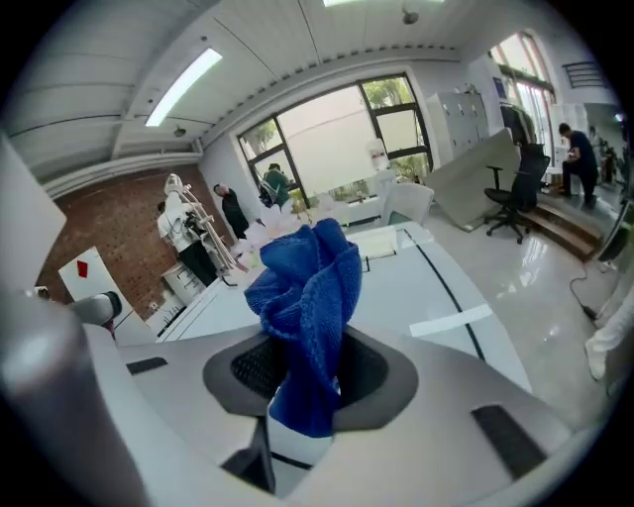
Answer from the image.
Operator: pixel (257, 170) further than 1.3 m from cam
Reply YES or NO.
Robot: YES.
Operator: Given pixel (446, 188) and pixel (387, 321), return the one closer to the camera.
Robot: pixel (387, 321)
Operator: How far into the scene is pixel (250, 176), counting from the camera (metres)? Number only.
Robot: 2.85
